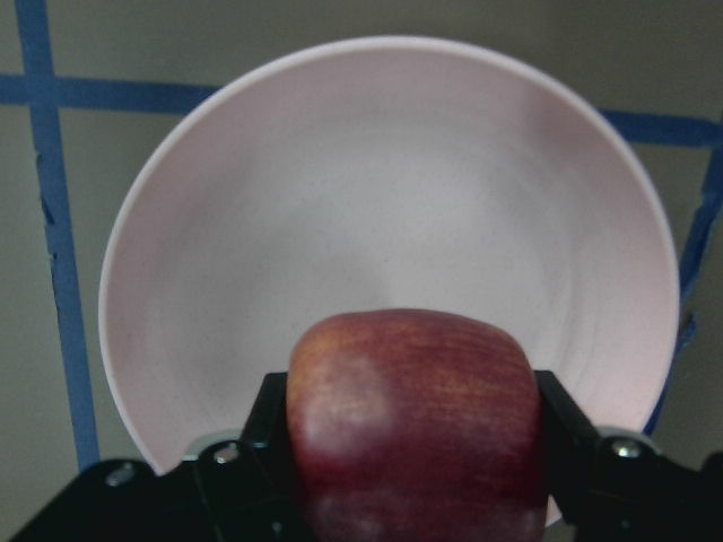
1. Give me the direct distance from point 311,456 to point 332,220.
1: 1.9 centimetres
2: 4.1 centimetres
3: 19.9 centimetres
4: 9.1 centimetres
4
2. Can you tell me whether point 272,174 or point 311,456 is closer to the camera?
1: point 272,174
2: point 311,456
2
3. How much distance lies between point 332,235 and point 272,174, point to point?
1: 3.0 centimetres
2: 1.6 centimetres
1
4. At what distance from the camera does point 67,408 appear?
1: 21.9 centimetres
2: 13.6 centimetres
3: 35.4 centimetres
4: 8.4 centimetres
1
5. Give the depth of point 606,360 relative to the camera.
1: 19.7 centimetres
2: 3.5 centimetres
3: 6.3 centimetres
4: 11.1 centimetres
1
